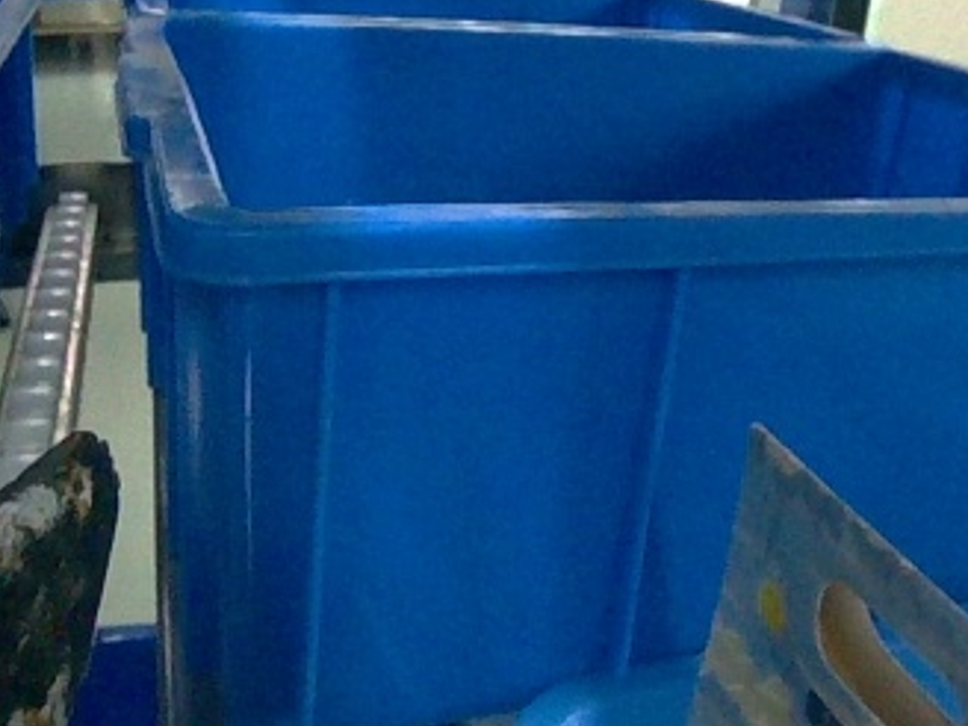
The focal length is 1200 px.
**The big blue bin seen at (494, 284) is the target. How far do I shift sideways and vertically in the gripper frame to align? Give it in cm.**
To line the gripper up with the big blue bin seen at (494, 284) in its own frame, it should move 1.3 centimeters to the left and 11.1 centimeters down.

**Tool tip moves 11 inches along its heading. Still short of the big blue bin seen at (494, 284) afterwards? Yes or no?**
no

